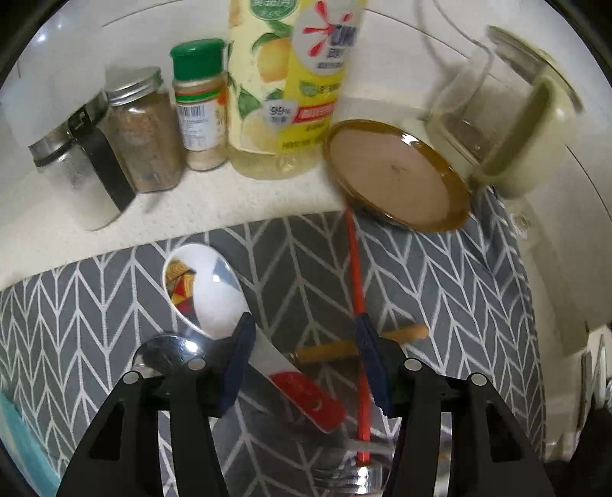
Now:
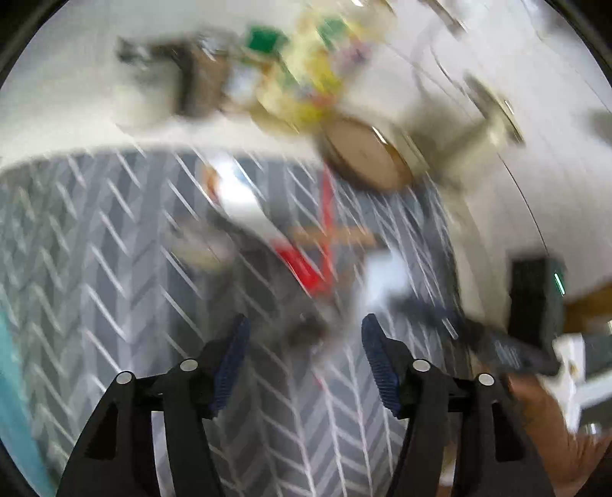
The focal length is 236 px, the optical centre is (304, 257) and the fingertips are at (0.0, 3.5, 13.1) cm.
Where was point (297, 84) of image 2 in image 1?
[260, 103]
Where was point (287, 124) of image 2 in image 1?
[274, 160]
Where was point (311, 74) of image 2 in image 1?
[274, 81]
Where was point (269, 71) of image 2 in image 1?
[226, 98]
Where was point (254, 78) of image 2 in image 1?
[211, 114]
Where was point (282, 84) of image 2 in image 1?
[241, 109]
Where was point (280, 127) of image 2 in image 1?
[266, 167]
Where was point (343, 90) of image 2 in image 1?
[336, 88]
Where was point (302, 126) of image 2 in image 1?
[295, 156]
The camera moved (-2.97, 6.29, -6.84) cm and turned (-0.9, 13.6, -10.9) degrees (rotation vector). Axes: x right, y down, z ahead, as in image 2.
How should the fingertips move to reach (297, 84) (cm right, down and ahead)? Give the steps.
In image 1: (260, 103)
Lens distortion: large, but it mostly cancels out here
Without the rotation = (260, 103) rotated by (0.9, -13.6, 10.9) degrees = (231, 77)
Parallax in x = 231 - 297 = -66 px
Pixels from centre = 231 - 304 = -73 px
Depth = (focal length × move right - pixels from centre × move ahead) / parallax = (236 × (-2.97) - (-73) × (-6.84)) / (-66) = (-700.92 - 499.32) / (-66) = -1200.24 / (-66) = 18.2 cm
Right of the camera ≈ -0.7 cm
Down from the camera ≈ -16.8 cm
Offset = (right, down, depth) - fingertips = (-0.7, -16.8, 18.2) - (0.0, 3.5, 13.1) = (-0.7, -20.3, 5.1) cm
Between the fingers? no
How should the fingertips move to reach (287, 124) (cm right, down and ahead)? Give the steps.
In image 1: (274, 160)
Lens distortion: large, but it mostly cancels out here
Without the rotation = (274, 160) rotated by (0.9, -13.6, 10.9) degrees = (235, 141)
Parallax in x = 235 - 287 = -52 px
Pixels from centre = 235 - 304 = -69 px
Depth = (focal length × move right - pixels from centre × move ahead) / parallax = (236 × (-2.97) - (-69) × (-6.84)) / (-52) = (-700.92 - 471.96) / (-52) = -1172.88 / (-52) = 22.6 cm
Right of the camera ≈ -1.8 cm
Down from the camera ≈ -14.5 cm
Offset = (right, down, depth) - fingertips = (-1.8, -14.5, 22.6) - (0.0, 3.5, 13.1) = (-1.8, -18.0, 9.5) cm
Between the fingers? no
